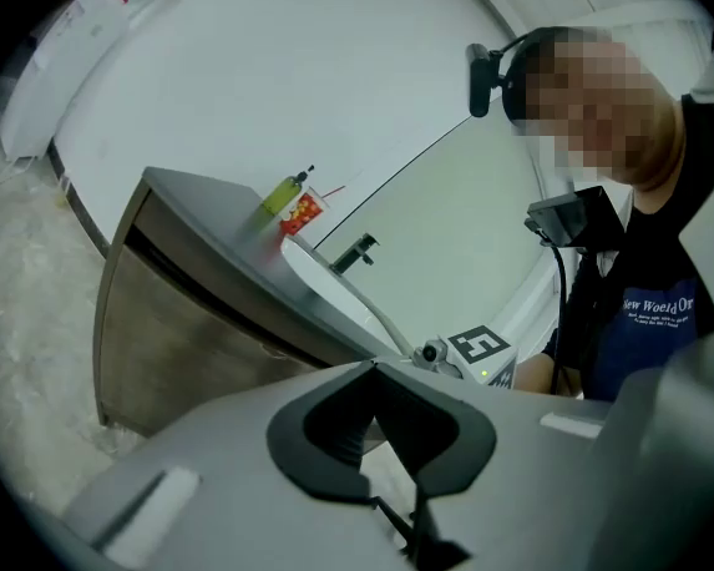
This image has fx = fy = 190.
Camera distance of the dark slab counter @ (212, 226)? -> 180mm.
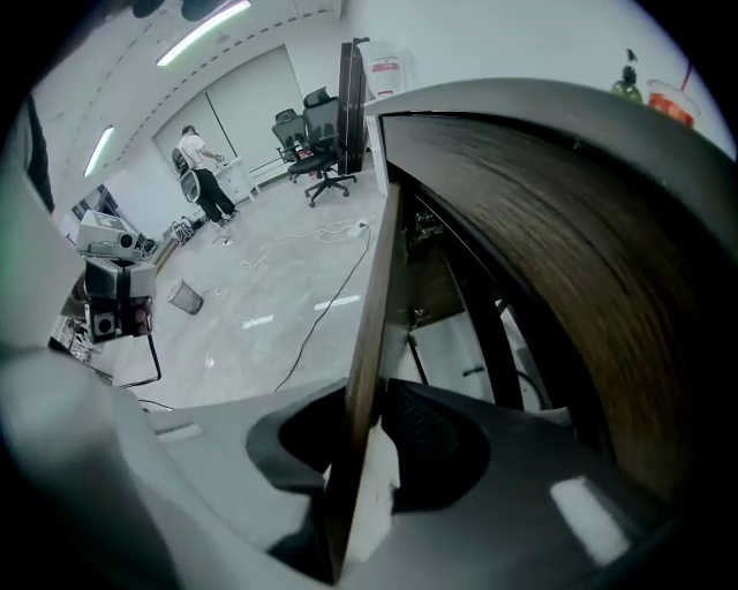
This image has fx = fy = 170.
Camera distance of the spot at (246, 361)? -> 827mm.
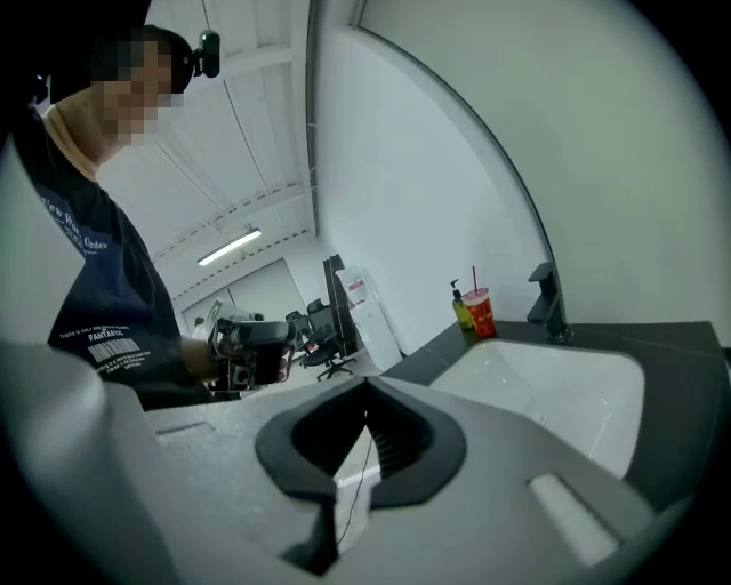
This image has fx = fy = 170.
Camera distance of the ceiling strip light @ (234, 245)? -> 2218mm.
